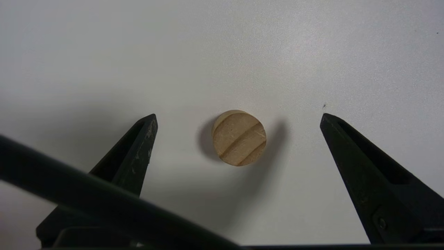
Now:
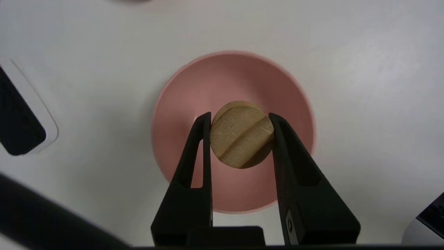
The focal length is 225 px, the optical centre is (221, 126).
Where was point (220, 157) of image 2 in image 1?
on the gripper
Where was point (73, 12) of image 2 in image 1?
out of view
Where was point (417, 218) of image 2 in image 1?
out of view
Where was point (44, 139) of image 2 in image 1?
out of view
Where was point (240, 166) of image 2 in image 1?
on the gripper
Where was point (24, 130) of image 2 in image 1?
out of view
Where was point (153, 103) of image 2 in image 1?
out of view
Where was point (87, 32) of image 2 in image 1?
out of view
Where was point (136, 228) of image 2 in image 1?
out of view
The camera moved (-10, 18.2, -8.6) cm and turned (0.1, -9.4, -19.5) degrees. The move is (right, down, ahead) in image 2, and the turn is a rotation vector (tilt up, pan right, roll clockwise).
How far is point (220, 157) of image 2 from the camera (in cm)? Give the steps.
In image 1: it moves with the camera, so can't triangulate
Depth by eye ≈ 10.5 cm
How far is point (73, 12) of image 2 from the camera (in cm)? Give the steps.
In image 1: out of view, so can't triangulate
Depth by eye ≈ 28.3 cm
